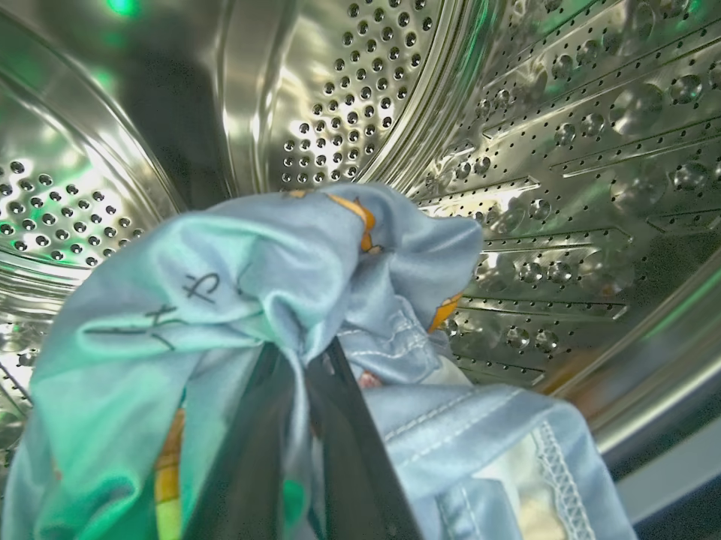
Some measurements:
Prompt: Distance of pixel [206, 100] from the lens?
Response: 24.8 centimetres.

Prompt: From where this photo was taken, how far away is pixel [138, 53]?
Response: 21.5 centimetres.

Prompt: distance from camera to pixel [266, 52]?
Response: 25.0 centimetres.

Prompt: Is pixel [638, 133] less than 10 centimetres from the camera?
Response: No.

Prompt: Distance, pixel [335, 45] to pixel [206, 100]?
Response: 10.5 centimetres.

